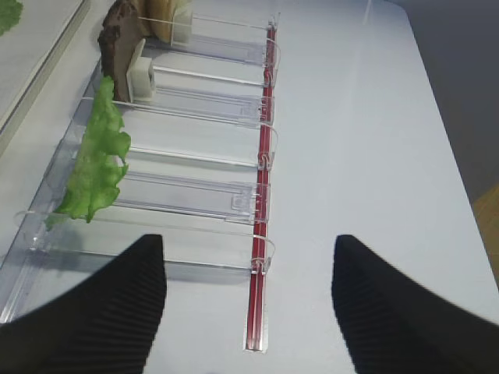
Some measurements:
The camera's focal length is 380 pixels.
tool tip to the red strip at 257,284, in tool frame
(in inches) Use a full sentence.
Getting the fingertips onto the red strip at 257,284 requires moving 0.2 inches to the right, 4.6 inches down and 5.4 inches forward.
